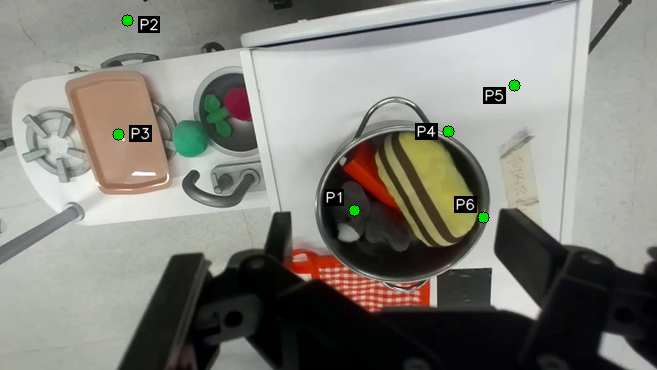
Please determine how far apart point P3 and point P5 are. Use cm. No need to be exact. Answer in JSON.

{"value_cm": 66}

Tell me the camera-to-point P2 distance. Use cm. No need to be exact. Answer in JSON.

{"value_cm": 106}

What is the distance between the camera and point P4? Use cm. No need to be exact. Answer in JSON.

{"value_cm": 30}

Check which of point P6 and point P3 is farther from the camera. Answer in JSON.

{"value": "point P3"}

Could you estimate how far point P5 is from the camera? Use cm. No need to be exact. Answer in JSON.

{"value_cm": 29}

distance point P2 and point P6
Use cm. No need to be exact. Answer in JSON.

{"value_cm": 115}

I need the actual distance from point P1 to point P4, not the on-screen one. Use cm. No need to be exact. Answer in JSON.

{"value_cm": 10}

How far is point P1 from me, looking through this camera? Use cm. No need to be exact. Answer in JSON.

{"value_cm": 29}

